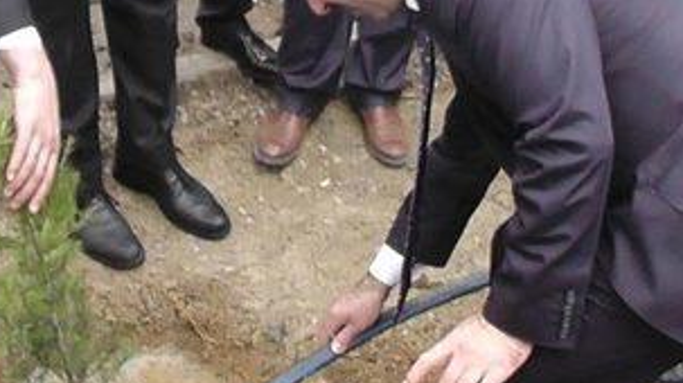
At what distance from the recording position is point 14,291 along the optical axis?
302cm

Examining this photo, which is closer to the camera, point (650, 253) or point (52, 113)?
point (650, 253)

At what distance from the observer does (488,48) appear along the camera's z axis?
2372mm

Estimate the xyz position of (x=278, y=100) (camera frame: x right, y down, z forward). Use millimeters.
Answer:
(-211, -304, 4537)

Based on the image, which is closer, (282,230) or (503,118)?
(503,118)

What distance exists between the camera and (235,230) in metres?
4.18

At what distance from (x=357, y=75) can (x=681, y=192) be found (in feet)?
7.21

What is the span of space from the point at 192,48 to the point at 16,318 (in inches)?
81.3

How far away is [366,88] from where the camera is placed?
14.9 ft

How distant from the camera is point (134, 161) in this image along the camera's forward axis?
413 cm

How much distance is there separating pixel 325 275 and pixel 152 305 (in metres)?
0.53

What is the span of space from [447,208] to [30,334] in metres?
0.98

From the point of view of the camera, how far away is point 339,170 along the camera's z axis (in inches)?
178

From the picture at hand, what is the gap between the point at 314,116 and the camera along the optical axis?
14.9ft

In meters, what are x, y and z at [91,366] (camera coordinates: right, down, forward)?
(-0.63, 0.44, 3.43)

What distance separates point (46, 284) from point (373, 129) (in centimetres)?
178

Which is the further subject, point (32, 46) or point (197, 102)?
point (197, 102)

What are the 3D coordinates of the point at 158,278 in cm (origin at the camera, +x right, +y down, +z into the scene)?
(-53, 25, 392)

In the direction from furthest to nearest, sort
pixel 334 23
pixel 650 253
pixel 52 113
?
pixel 334 23 → pixel 52 113 → pixel 650 253

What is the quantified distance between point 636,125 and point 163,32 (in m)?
1.79

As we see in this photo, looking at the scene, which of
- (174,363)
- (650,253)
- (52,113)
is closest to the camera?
(650,253)

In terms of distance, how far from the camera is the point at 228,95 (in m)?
4.79

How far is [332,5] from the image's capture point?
2674 mm
